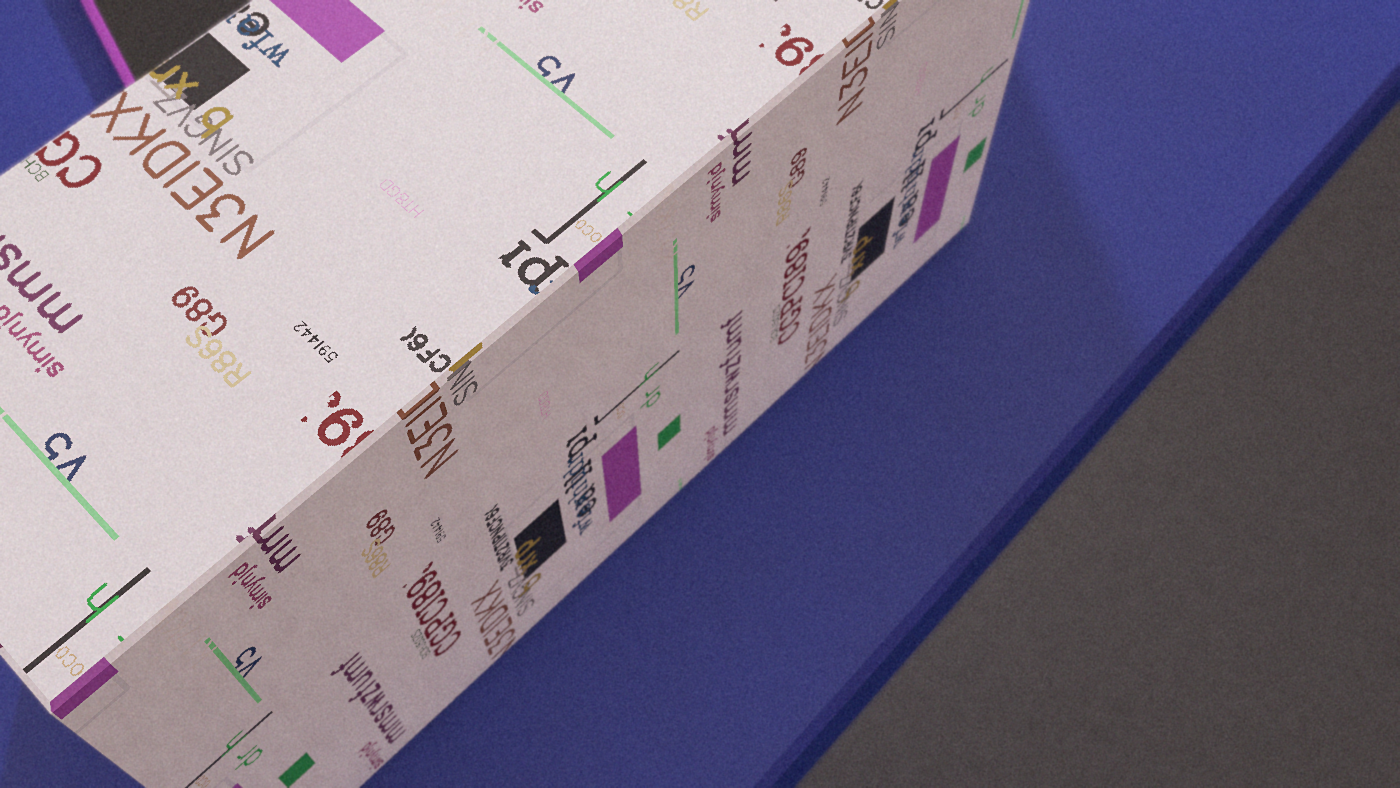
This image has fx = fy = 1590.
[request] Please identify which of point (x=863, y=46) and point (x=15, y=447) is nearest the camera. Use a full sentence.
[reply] Depth-wise, of point (x=863, y=46) and point (x=15, y=447), the nearer is point (x=15, y=447).
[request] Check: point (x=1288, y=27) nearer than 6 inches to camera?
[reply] Nope
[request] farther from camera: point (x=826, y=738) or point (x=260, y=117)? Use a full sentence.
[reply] Between point (x=826, y=738) and point (x=260, y=117), the greater distance from the camera belongs to point (x=826, y=738).
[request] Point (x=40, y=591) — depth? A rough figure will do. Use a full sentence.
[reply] The photo places point (x=40, y=591) at a depth of 7 inches.
